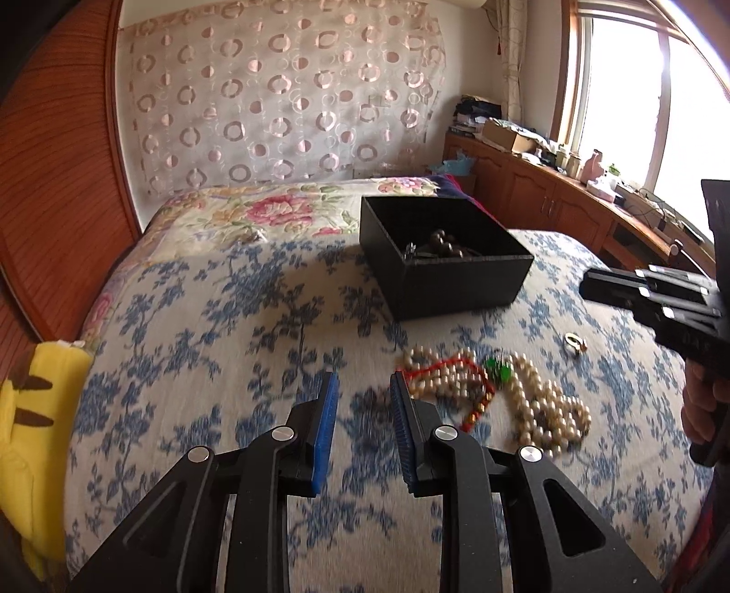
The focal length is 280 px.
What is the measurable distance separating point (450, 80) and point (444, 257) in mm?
2236

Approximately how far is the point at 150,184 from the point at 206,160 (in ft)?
1.593

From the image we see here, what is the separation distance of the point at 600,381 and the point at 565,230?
53.47 inches

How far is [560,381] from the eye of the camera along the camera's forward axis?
182 mm

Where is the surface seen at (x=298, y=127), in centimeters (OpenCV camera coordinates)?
(-45.3, -125.8, 159.7)

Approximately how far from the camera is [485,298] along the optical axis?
0.743 ft

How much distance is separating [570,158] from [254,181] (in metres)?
2.131

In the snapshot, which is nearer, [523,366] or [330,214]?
[523,366]

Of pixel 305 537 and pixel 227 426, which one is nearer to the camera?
pixel 305 537

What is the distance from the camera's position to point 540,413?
0.514 ft

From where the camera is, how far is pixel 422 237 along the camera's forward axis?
0.305m

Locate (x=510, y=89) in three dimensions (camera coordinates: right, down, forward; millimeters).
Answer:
(1061, -1602, 1349)

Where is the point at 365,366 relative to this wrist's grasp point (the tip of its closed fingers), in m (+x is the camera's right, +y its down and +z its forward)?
(0.001, 0.004, 0.060)

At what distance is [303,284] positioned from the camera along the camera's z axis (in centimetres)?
25.2

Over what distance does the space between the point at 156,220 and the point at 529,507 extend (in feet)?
4.406

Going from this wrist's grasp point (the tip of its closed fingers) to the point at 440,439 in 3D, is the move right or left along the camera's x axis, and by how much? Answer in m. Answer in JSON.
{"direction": "right", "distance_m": 0.022}

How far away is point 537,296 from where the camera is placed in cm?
26.0

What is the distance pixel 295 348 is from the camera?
198 millimetres

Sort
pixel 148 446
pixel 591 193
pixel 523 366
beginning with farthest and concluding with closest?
pixel 591 193 → pixel 523 366 → pixel 148 446

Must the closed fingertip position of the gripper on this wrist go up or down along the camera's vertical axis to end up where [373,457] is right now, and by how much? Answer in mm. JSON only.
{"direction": "down", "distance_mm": 49}

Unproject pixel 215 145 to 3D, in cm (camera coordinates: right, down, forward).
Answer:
(-102.1, -113.3, 148.3)

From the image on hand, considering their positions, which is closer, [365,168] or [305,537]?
[305,537]

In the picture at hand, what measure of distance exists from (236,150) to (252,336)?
1938mm

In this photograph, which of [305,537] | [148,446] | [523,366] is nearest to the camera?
[305,537]

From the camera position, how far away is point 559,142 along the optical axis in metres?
1.311

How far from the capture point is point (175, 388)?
162 mm

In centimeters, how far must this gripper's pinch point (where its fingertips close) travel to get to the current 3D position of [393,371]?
6.2
